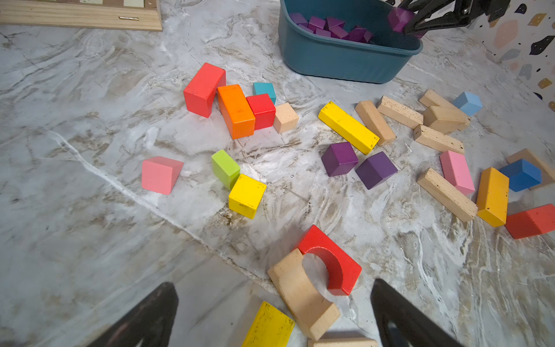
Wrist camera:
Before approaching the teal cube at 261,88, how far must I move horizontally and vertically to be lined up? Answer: left by 1.9 cm and up by 7.1 cm
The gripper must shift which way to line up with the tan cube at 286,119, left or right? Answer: right
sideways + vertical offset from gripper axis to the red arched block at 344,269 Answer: right by 6.3 cm and down by 5.9 cm
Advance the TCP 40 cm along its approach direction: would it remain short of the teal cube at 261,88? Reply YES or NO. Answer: NO
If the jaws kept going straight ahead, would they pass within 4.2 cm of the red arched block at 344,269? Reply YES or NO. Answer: NO
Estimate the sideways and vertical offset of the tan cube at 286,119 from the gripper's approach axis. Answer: right by 1.6 cm and up by 3.9 cm
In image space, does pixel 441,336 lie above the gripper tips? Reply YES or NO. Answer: NO
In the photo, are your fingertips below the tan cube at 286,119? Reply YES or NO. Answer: YES
